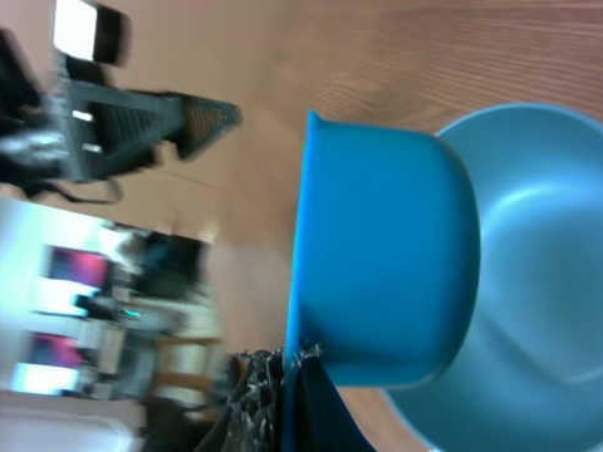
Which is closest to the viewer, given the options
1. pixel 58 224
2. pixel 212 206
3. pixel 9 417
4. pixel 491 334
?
pixel 491 334

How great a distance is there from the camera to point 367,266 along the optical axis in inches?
3.90

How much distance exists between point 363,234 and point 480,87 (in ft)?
1.01

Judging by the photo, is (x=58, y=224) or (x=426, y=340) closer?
(x=426, y=340)

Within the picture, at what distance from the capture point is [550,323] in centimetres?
22.8

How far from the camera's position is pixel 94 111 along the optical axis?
26.8 centimetres

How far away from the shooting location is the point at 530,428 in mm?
202

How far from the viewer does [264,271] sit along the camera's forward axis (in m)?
0.68

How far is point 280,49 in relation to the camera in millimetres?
868

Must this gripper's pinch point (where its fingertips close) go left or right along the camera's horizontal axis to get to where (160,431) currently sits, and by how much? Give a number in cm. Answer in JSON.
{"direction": "left", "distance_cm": 17.1}

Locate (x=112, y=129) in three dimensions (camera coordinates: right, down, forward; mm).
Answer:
(-128, -65, 272)

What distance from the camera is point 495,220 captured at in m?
0.26

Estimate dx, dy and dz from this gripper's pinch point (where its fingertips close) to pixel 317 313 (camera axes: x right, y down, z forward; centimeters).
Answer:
(0.5, -1.4, 0.3)

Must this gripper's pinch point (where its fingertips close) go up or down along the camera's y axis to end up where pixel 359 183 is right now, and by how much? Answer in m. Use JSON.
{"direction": "up", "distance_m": 0.045}

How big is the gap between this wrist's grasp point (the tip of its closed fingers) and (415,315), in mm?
33

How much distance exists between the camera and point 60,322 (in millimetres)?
2828

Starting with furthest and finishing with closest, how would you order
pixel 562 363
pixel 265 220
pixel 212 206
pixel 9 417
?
pixel 212 206, pixel 265 220, pixel 9 417, pixel 562 363

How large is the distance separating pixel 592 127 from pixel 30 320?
11.173ft

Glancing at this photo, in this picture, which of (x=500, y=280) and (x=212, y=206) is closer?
(x=500, y=280)

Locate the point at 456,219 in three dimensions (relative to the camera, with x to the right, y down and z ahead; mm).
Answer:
(40, -2, 106)

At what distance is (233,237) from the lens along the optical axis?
34.56 inches

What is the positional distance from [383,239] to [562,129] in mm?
135

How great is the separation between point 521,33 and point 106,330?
310.5 centimetres

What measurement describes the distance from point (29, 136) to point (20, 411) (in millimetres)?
307

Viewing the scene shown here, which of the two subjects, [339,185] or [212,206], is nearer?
[339,185]

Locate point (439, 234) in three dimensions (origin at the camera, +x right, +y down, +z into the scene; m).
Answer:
(0.035, 0.002, 0.103)

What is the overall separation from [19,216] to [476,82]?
3.18 metres
